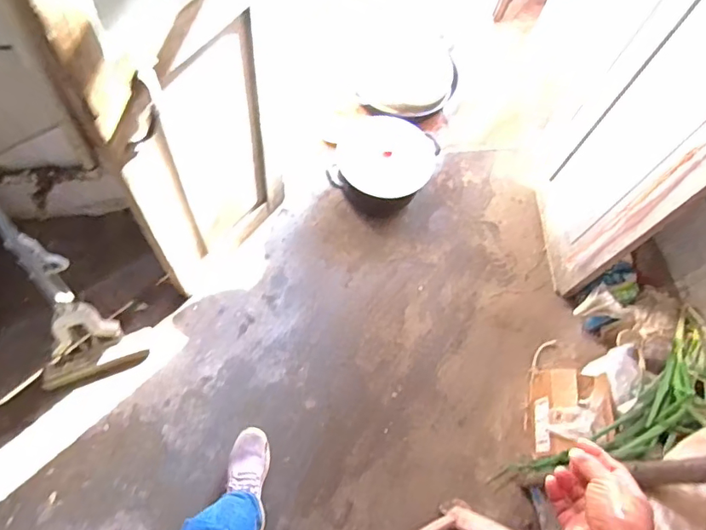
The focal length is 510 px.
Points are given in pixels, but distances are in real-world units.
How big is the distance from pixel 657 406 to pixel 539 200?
69.8 cm

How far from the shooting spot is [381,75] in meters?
1.70

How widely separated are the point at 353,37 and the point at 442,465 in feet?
4.37

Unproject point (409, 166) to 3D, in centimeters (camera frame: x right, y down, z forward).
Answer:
(15.6, -27.8, 146.2)

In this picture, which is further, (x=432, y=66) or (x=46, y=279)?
(x=432, y=66)

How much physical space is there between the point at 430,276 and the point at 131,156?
85.3 cm

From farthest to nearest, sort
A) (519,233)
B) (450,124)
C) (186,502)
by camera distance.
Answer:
(450,124)
(519,233)
(186,502)

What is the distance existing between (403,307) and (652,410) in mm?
621

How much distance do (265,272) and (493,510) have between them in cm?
86.2

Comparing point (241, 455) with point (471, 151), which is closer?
point (241, 455)

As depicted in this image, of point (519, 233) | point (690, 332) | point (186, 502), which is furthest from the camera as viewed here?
point (519, 233)

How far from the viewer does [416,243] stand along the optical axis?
1546 mm

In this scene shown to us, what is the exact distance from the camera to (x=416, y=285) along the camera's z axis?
1462 mm

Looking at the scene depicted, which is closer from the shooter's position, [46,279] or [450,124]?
[46,279]

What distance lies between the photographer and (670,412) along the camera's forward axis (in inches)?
45.28

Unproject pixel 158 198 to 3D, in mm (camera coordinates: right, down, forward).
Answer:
(-478, -162, 1219)

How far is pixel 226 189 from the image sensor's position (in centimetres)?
125.8

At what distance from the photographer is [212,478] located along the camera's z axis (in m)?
1.20

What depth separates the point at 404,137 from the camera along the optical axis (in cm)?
152.2

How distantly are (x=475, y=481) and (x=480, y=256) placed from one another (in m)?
0.63

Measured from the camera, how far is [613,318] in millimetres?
1378

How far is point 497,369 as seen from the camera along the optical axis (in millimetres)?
1396

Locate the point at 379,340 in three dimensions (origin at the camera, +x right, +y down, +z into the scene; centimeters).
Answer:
(7.0, 20.7, 139.3)
